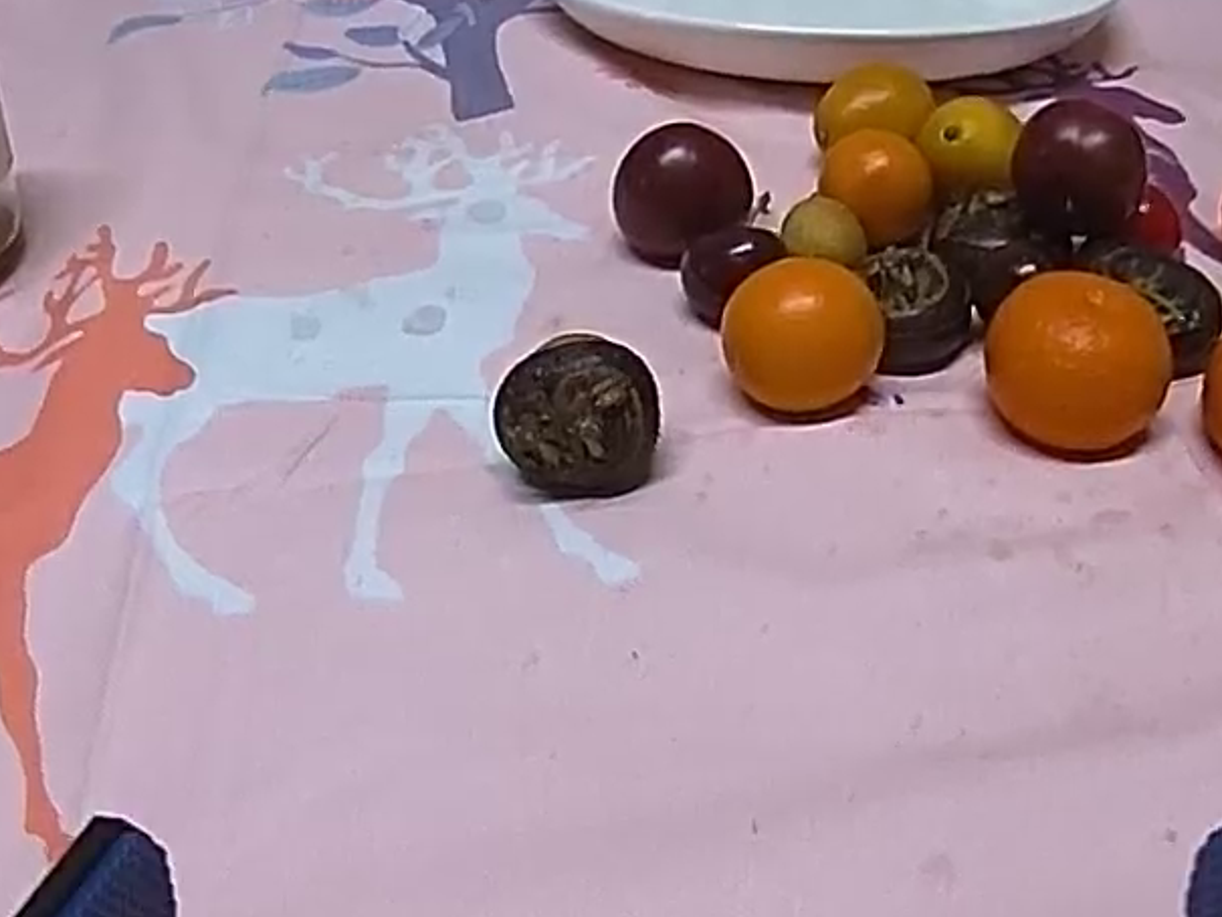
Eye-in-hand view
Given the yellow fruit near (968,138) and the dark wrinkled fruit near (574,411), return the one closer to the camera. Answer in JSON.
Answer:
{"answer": "dark wrinkled fruit"}
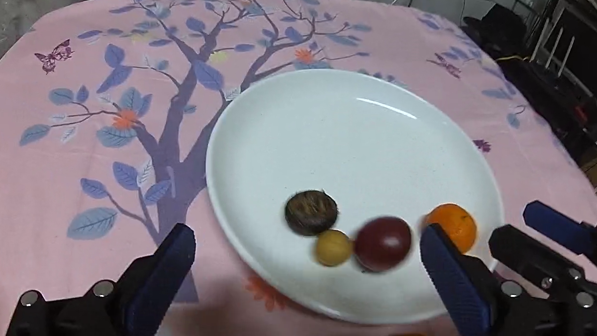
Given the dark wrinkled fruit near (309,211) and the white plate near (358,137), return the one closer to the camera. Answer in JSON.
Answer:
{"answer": "dark wrinkled fruit"}
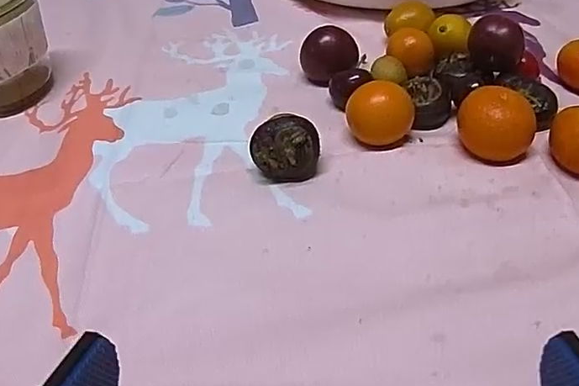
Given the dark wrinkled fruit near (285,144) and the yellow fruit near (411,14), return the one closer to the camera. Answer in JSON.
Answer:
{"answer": "dark wrinkled fruit"}
